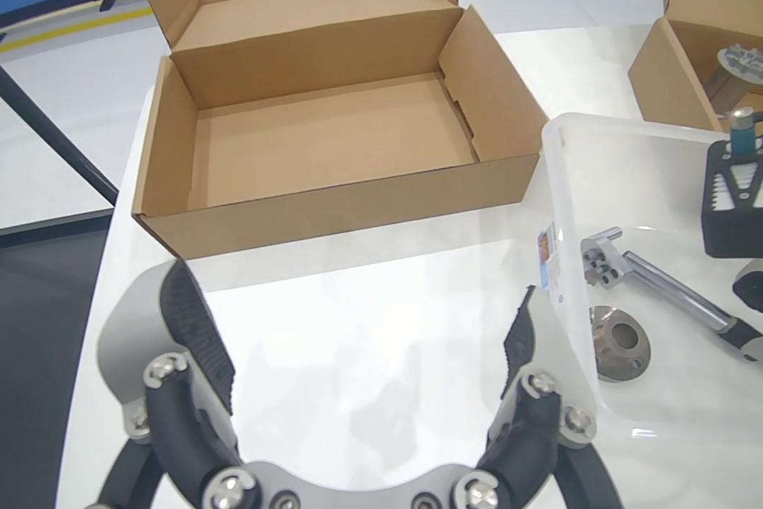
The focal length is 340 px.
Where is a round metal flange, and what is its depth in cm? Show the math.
Position in the image: (620, 341)
Edge pixels: (617, 309), (626, 380)
Size in pixels = √((626 - 617)² + (380 - 309)²) = 72 px
True size ≈ 5.1 cm
Distance from the camera = focal length × true size / size in pixels = 340 × 5.1 / 72 = 24.1 cm
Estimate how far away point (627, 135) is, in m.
0.217
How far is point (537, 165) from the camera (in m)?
0.251
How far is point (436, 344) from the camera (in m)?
0.253
